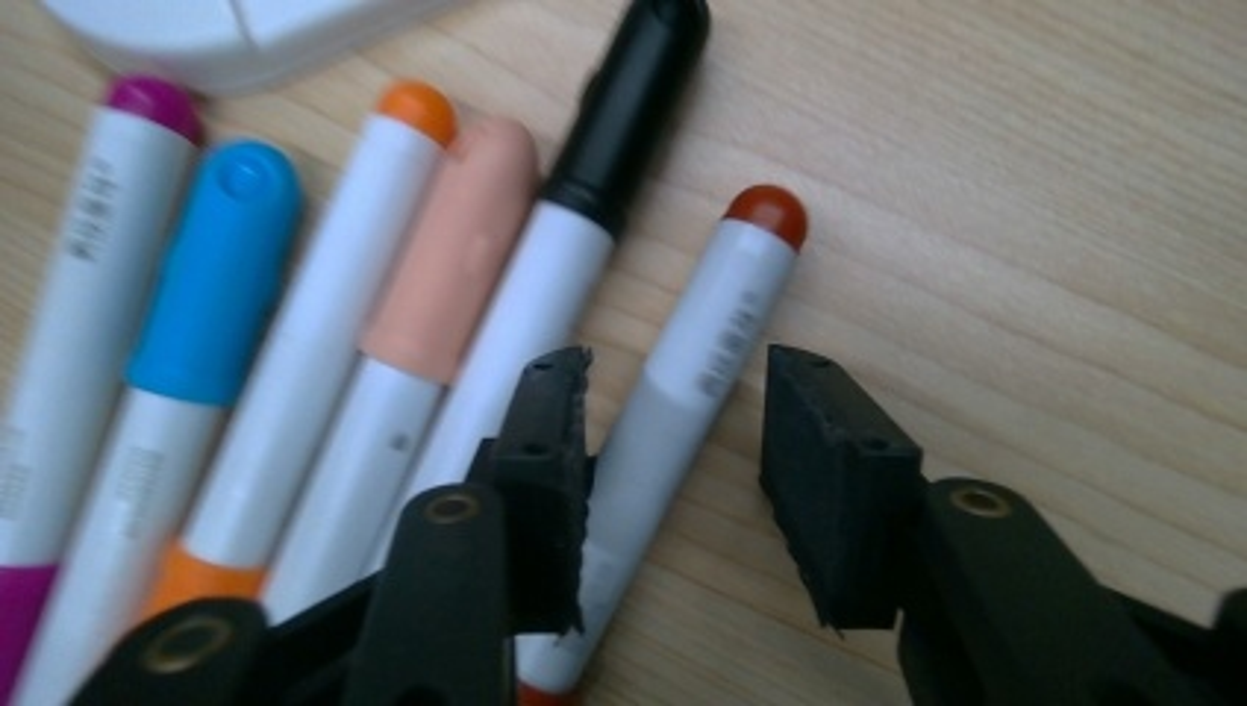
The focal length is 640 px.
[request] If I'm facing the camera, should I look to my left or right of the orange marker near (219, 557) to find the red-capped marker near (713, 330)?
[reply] left
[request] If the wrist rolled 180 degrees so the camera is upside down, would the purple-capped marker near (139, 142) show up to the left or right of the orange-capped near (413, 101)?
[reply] right
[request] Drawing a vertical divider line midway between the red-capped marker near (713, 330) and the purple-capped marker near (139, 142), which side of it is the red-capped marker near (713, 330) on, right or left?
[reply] right
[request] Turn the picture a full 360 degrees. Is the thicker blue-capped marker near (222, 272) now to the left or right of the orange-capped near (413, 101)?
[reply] left
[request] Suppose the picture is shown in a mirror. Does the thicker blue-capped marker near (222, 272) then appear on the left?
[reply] no
